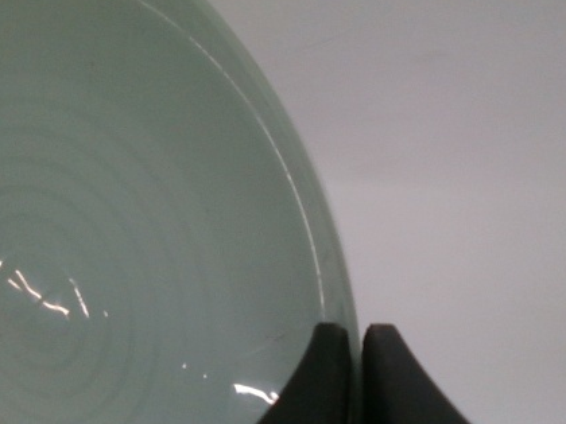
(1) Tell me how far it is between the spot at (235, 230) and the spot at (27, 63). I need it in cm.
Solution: About 7.6 cm apart.
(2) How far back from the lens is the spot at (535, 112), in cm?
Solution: The depth is 27.7 cm.
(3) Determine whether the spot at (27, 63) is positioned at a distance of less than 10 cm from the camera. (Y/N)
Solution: N
